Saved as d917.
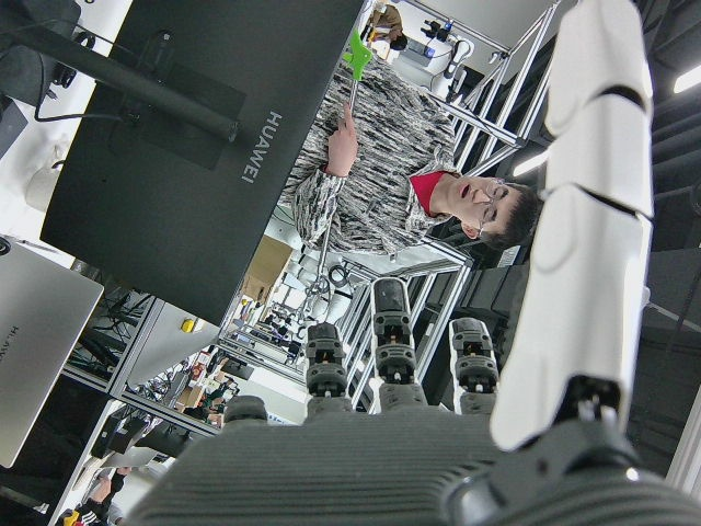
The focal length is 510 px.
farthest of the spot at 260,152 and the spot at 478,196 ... The spot at 478,196.
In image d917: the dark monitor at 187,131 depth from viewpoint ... 73.2 cm.
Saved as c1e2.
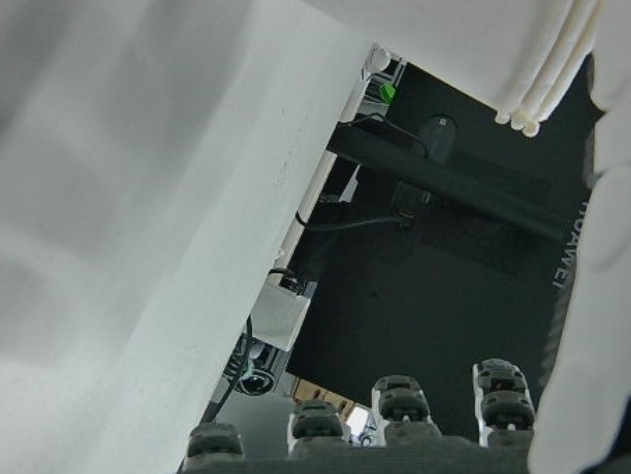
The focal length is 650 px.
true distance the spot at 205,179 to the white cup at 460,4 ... 13.9 cm.
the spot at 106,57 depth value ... 17.2 cm.
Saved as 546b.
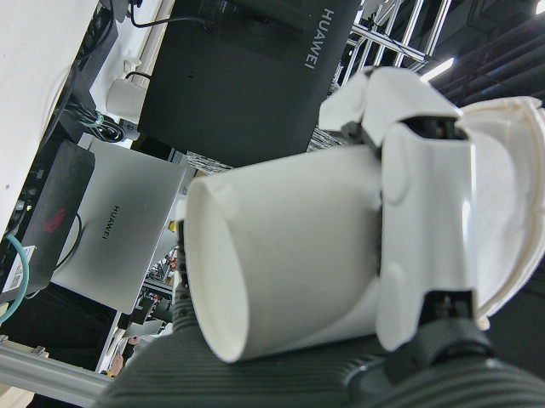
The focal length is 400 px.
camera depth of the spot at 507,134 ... 12.1 cm.
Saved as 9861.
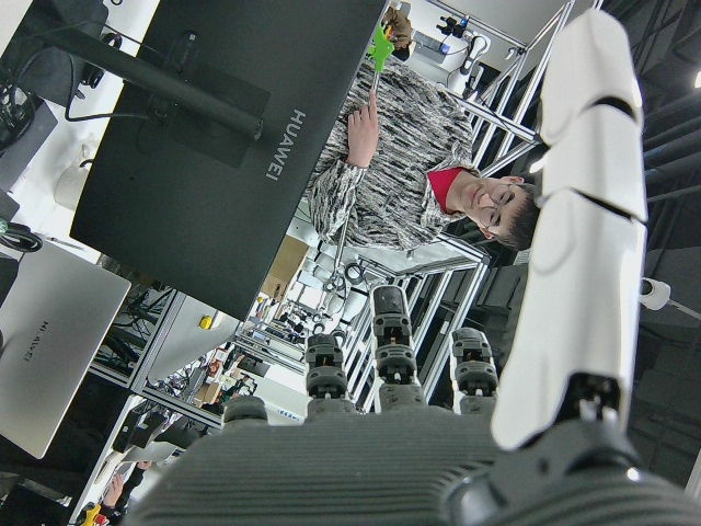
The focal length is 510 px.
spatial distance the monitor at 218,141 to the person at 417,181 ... 85.7 cm.
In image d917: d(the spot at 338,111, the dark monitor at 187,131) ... 77.5 cm.
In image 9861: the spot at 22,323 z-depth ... 85.8 cm.
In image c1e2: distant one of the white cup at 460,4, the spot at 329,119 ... The spot at 329,119.
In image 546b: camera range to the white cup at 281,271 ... 9.5 cm.
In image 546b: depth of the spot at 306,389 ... 9.3 cm.
